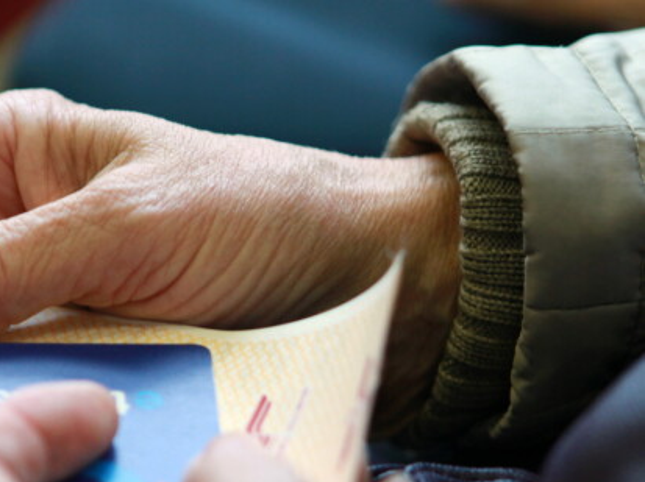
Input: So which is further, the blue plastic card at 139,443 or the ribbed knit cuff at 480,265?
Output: the ribbed knit cuff
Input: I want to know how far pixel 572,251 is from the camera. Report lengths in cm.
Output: about 32.8 centimetres
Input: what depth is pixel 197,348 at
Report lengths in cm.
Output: about 32.6 centimetres
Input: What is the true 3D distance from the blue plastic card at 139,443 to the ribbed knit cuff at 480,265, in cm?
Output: about 9.7 centimetres
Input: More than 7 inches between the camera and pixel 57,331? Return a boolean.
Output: true
